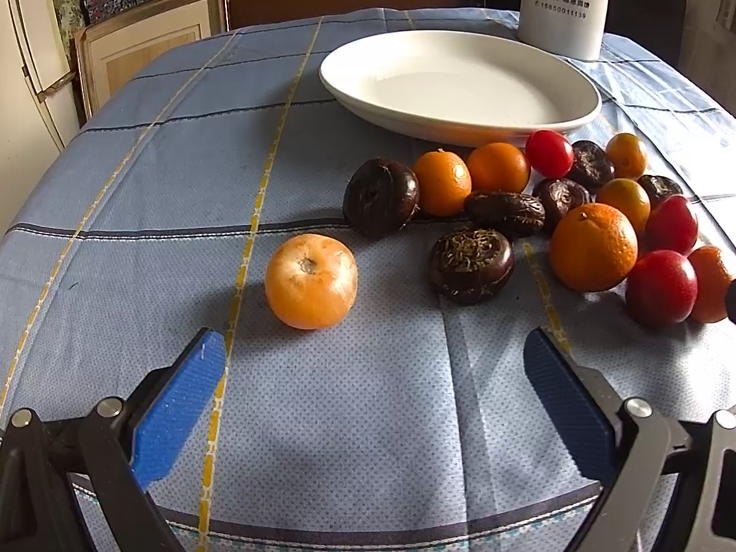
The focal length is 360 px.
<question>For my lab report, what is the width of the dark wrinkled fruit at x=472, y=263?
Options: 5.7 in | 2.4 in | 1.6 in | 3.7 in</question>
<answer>1.6 in</answer>
